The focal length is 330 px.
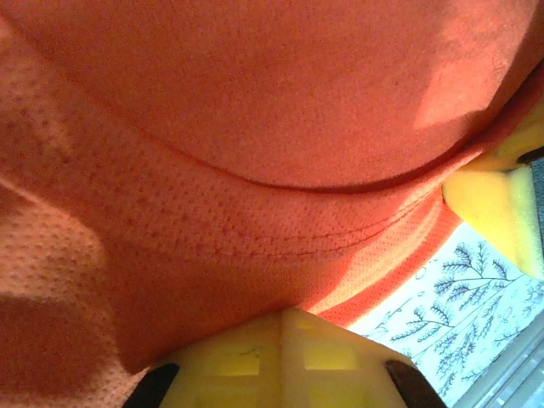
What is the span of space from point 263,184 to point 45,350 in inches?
2.31

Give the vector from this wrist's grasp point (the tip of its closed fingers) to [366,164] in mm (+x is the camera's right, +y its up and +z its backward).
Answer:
(25, 46, -1)

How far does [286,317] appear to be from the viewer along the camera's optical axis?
83 mm

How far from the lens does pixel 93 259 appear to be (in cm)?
6.7

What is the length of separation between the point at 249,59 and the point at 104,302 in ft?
0.199

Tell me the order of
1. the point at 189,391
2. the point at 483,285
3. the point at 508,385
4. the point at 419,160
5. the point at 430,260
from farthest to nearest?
the point at 508,385 → the point at 483,285 → the point at 430,260 → the point at 419,160 → the point at 189,391

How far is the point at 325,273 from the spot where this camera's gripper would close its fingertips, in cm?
1.9

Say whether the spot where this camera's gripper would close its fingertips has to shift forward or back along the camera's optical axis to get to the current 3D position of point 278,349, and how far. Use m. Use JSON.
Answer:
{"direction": "back", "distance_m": 0.025}

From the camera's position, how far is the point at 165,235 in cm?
7.0

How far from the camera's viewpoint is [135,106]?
0.065 m

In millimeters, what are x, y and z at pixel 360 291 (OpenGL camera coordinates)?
(30, -30, -114)

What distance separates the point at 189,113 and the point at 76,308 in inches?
1.85

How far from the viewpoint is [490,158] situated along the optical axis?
9.4cm

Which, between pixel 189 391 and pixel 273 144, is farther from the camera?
pixel 273 144

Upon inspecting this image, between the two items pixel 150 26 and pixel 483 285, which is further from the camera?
pixel 483 285

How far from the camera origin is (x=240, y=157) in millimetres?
77

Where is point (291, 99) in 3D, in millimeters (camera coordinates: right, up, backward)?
(4, 25, -78)

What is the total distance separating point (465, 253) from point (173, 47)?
15.3cm

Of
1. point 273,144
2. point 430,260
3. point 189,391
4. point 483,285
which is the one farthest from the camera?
point 483,285

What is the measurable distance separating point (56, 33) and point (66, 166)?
0.023 m

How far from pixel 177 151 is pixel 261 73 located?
0.025 m

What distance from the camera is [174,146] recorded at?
70 mm

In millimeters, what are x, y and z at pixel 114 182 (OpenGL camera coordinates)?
(-31, 4, -64)

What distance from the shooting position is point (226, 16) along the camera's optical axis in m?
0.066

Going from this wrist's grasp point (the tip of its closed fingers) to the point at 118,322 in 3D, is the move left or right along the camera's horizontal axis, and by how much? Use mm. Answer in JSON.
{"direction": "left", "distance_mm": 37}

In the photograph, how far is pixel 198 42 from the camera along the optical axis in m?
0.065

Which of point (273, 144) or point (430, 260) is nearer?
point (273, 144)
